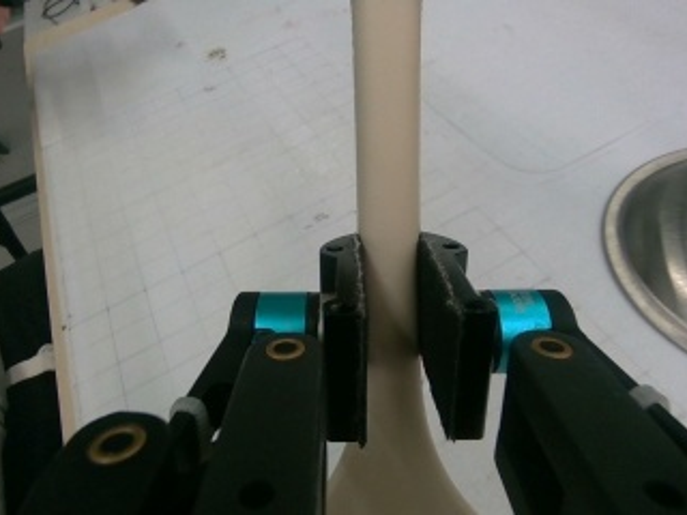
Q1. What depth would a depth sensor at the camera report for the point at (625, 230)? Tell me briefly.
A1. Depth: 23.6 centimeters.

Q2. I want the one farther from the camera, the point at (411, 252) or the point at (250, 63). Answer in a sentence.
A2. I think the point at (250, 63).

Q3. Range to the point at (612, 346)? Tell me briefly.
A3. Maybe 20.5 centimeters.

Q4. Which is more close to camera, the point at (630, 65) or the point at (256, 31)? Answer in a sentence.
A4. The point at (630, 65) sits closer.

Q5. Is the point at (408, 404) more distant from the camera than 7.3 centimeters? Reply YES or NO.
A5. YES

